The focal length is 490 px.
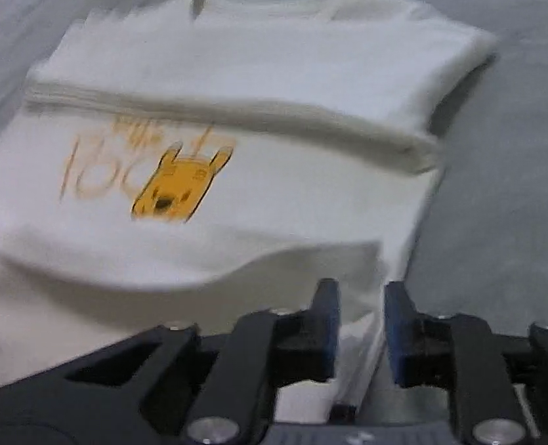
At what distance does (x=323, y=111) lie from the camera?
0.246 metres

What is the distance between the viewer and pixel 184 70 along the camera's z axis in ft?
1.075

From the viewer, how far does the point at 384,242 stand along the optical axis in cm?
21.0

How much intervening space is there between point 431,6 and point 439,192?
0.185 meters

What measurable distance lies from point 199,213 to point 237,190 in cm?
2.4

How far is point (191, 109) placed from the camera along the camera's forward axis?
29.3cm

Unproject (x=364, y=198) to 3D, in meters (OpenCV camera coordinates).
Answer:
(0.043, -0.011, 0.229)

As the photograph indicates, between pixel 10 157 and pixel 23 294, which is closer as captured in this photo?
pixel 23 294

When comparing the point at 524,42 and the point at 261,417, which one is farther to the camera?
the point at 524,42

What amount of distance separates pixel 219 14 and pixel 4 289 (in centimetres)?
28.2

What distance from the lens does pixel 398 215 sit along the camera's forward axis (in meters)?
0.217

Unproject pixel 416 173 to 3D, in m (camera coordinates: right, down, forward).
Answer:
(0.069, -0.024, 0.231)

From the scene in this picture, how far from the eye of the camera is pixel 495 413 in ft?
0.193

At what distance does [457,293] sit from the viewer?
0.192 meters

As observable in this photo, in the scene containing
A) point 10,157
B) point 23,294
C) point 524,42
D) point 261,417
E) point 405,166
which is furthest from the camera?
point 10,157

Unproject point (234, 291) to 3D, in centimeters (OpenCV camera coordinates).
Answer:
(-1.4, 2.4, 17.0)

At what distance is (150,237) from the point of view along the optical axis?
23.6cm

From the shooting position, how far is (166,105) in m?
0.304

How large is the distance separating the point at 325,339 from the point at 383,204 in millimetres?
137

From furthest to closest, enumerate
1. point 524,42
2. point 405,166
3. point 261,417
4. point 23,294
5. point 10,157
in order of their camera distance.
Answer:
point 10,157 > point 524,42 > point 405,166 > point 23,294 > point 261,417

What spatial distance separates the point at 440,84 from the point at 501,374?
0.210 metres

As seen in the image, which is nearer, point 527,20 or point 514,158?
point 514,158

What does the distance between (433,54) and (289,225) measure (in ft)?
0.433
